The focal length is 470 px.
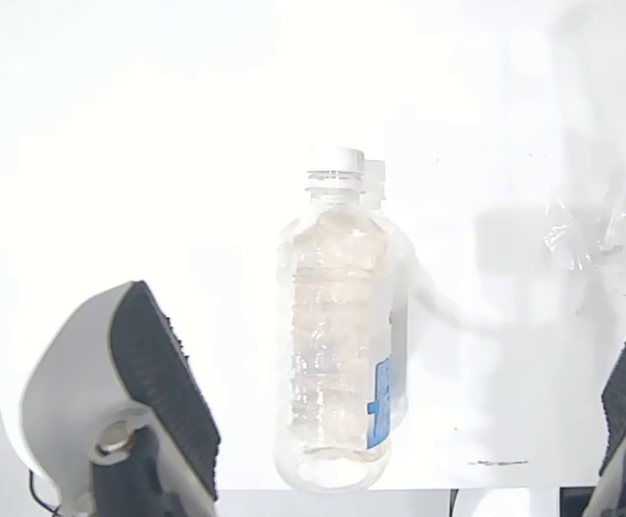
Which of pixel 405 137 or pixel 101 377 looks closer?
pixel 101 377

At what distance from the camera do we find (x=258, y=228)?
0.303 meters

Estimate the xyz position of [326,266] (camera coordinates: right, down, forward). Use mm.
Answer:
(6, 4, 216)

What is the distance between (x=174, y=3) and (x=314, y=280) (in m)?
0.200

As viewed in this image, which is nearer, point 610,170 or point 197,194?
point 610,170

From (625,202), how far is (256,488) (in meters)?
0.300

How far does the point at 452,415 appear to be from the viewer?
0.281 meters

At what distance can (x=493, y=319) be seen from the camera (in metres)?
0.269

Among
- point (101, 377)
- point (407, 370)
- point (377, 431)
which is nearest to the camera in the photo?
point (101, 377)

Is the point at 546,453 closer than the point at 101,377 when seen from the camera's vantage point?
No

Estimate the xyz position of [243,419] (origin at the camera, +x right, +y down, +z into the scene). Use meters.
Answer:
(-0.047, 0.108, 0.319)

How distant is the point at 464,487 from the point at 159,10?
0.352m

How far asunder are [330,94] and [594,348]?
0.716 ft

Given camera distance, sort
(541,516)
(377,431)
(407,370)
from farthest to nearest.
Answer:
1. (541,516)
2. (407,370)
3. (377,431)

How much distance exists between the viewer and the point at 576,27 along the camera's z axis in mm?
242

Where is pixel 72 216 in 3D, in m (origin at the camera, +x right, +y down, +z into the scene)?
(-0.156, -0.027, 0.337)

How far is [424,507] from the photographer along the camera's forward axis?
0.932 meters

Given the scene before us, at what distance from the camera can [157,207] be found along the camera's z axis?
320 millimetres

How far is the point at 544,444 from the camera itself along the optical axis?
10.49 inches

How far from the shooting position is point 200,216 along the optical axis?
12.31 inches

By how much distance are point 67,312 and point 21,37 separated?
179 millimetres

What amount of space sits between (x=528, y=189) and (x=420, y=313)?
97mm

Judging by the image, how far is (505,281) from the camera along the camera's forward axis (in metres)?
0.265
